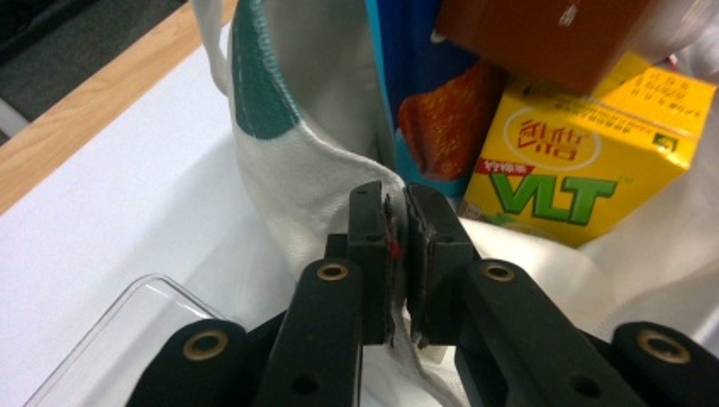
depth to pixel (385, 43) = 10.7 centimetres
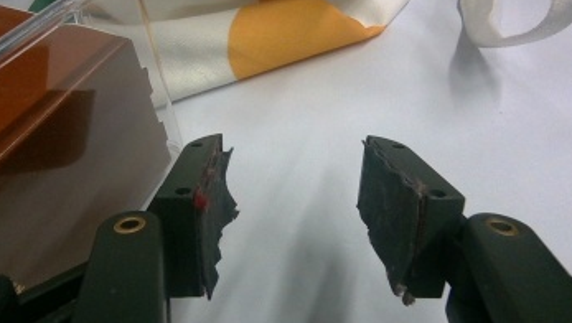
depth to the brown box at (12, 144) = 6.8 centimetres
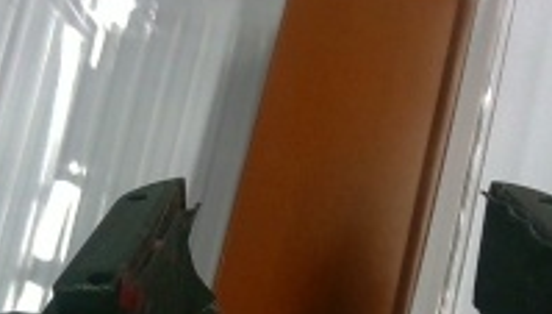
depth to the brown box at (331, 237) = 14.5 centimetres
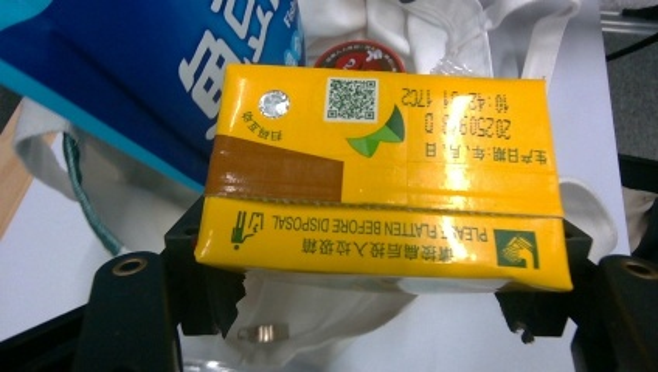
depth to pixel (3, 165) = 34.6 centimetres
